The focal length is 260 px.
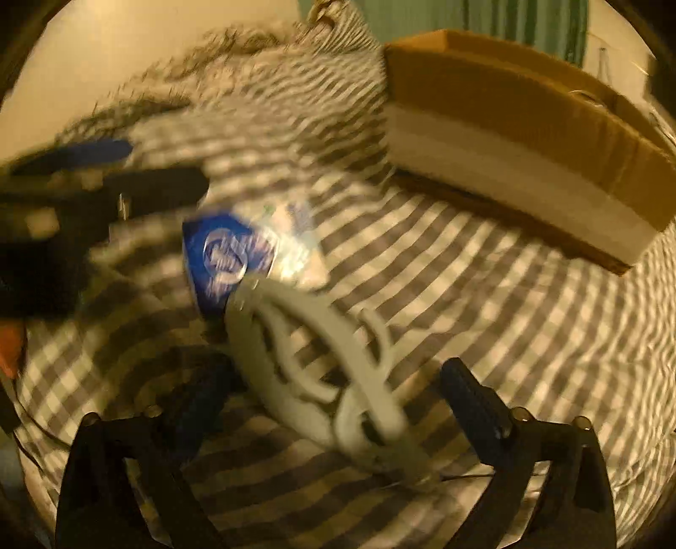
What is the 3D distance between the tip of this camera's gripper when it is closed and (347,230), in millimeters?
76

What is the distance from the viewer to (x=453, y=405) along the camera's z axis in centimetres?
8.9

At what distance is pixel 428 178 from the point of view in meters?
0.162

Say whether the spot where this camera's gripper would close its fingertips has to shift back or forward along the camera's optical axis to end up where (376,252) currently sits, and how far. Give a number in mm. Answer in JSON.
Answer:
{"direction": "forward", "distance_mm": 28}

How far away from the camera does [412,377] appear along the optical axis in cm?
11.4

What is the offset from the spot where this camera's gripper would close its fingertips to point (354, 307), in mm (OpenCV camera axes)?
(8, -23, 13)

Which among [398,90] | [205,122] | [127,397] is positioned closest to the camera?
[127,397]

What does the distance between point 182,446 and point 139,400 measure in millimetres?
48

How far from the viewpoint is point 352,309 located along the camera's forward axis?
0.466ft

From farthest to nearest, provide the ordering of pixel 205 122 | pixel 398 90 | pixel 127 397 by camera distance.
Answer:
1. pixel 205 122
2. pixel 398 90
3. pixel 127 397

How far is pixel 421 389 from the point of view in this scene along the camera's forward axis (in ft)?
0.358

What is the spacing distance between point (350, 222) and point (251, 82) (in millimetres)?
278

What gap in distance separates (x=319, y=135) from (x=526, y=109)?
181 mm

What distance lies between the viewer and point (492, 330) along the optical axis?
0.115m

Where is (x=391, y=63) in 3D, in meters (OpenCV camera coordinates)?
(0.030, -0.121, 0.103)

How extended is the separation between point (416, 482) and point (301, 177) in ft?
0.640

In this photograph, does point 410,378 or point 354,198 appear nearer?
point 410,378

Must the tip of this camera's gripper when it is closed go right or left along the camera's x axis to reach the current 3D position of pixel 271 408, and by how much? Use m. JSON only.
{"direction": "left", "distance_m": 0.028}

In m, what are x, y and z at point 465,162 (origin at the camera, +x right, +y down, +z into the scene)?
(0.078, -0.074, 0.133)

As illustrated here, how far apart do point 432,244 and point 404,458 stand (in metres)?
0.124

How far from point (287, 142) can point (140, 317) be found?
0.172 meters

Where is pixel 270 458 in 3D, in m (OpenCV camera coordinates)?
(-0.027, 0.071, 0.085)

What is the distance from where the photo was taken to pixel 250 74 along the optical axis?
0.331 m

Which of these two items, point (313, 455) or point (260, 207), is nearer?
point (313, 455)

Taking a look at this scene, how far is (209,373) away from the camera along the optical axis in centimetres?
8.3

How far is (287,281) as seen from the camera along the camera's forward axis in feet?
0.434

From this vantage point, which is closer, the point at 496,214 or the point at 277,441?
the point at 277,441
